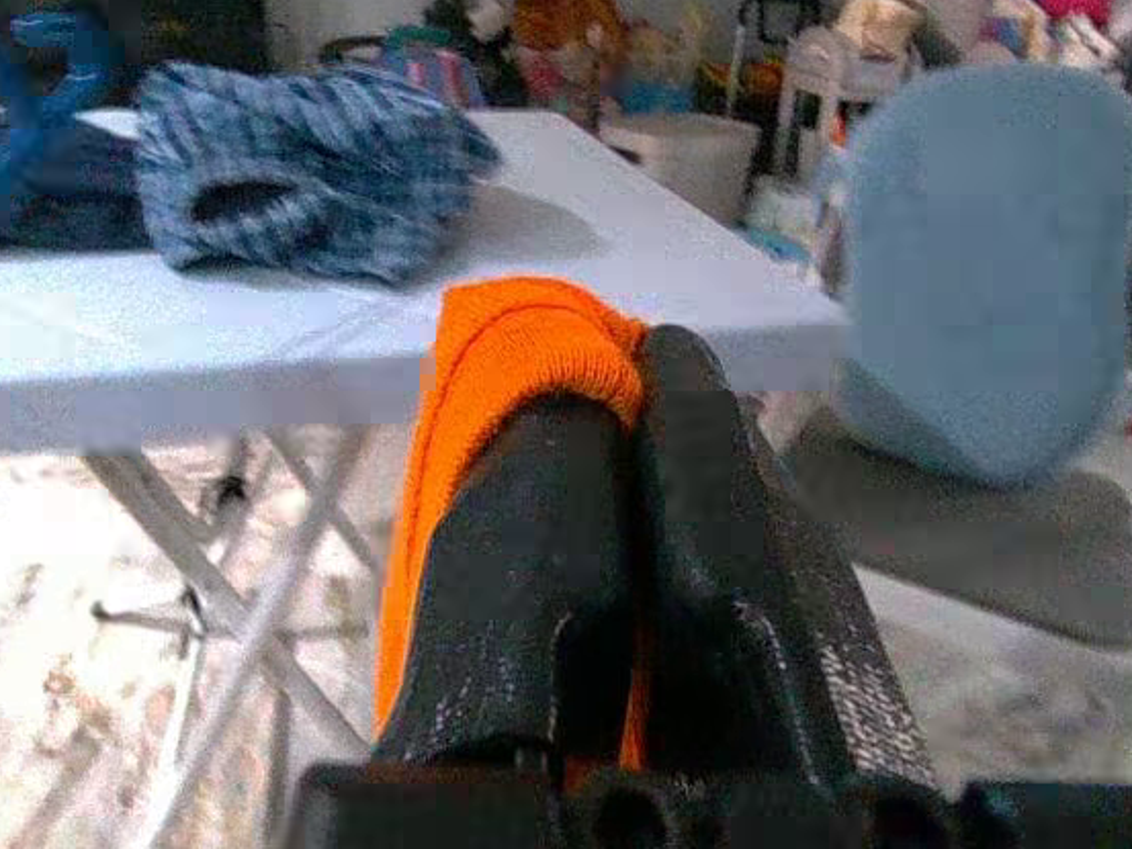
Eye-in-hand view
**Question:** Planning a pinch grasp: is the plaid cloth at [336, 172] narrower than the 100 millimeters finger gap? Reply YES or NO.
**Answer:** NO

